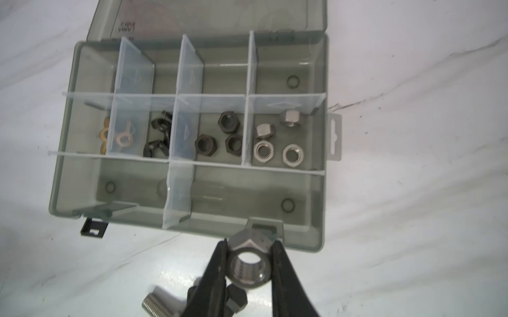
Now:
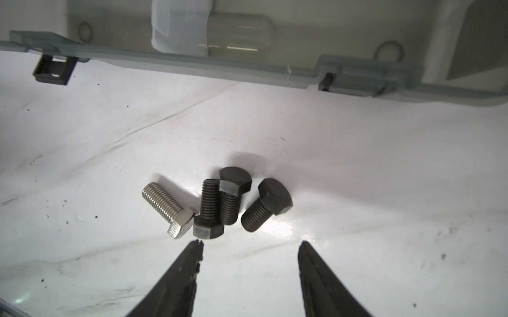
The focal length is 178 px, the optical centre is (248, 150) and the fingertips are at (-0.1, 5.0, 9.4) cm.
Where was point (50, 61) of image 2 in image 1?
[91, 220]
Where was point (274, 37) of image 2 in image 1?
[228, 193]
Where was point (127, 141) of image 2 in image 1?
[131, 260]
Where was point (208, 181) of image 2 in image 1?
[190, 290]
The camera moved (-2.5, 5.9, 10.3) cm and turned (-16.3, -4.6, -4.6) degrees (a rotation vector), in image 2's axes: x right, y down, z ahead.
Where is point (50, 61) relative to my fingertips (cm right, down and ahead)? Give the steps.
Same point in image 1: (91, 220)
Lens distortion: small, but non-square pixels can throw off triangulation
Depth ≈ 12.4 cm
Right of the camera ≈ -13.8 cm
Down from the camera ≈ -5.9 cm
Offset = (right, down, depth) - fingertips = (-13.8, -5.9, 12.4) - (-0.1, 5.0, 9.4) = (-13.7, -10.9, 3.0) cm
Between the fingers? no
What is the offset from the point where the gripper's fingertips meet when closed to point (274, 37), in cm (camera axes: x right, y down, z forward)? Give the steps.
Same point in image 1: (228, 193)
Lens distortion: small, but non-square pixels can throw off triangulation
Depth ≈ 12.3 cm
Right of the camera ≈ 1.8 cm
Down from the camera ≈ -7.3 cm
Offset = (right, down, depth) - fingertips = (1.8, -7.3, 12.3) - (-0.1, 5.0, 9.4) = (1.9, -12.3, 2.9) cm
Between the fingers? no
